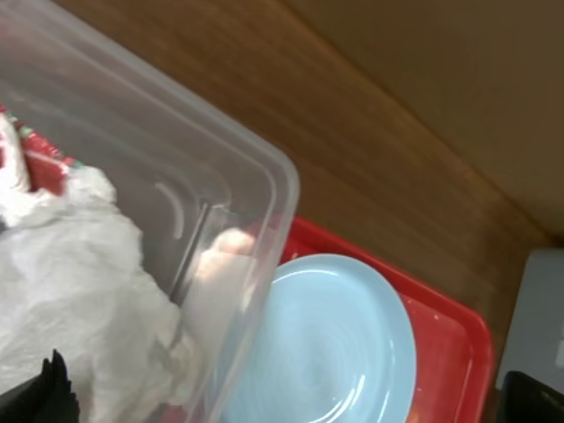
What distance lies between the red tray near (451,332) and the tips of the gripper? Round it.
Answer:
About 37 cm from the red tray near (451,332).
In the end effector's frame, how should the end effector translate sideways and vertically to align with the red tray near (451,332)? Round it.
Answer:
It's 16 cm right and 19 cm down.
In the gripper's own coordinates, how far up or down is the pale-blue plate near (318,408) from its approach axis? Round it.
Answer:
It's 20 cm down.
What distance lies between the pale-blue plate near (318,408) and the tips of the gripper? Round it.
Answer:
About 27 cm from the pale-blue plate near (318,408).
